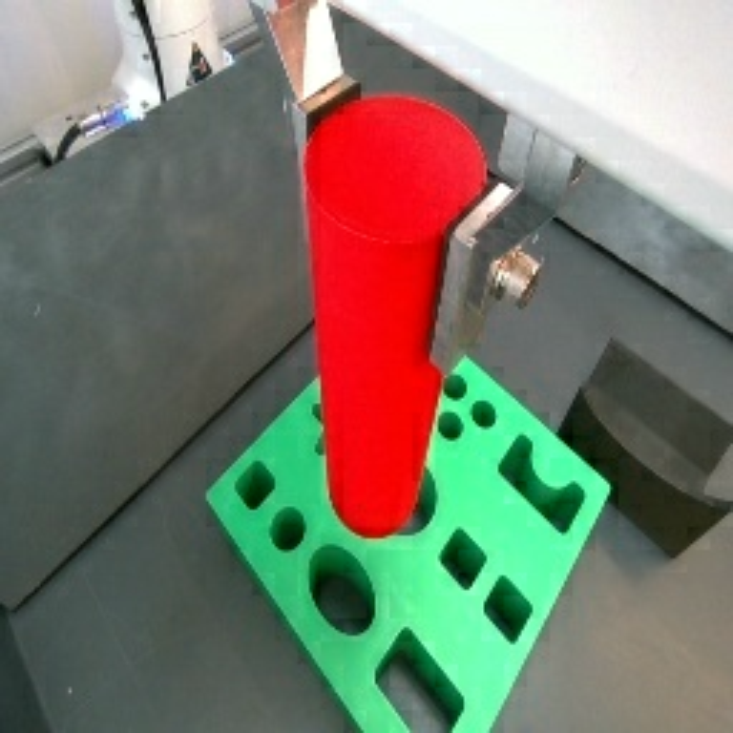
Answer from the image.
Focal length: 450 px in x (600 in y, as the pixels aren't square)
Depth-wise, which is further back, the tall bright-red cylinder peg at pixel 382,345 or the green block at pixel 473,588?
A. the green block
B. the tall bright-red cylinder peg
A
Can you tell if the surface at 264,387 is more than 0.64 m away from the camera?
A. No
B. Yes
A
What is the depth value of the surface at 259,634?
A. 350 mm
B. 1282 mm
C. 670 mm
A
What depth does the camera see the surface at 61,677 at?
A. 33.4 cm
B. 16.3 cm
A
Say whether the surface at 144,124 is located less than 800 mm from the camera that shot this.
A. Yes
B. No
A
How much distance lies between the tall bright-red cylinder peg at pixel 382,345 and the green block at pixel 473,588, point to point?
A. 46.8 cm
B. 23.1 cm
B
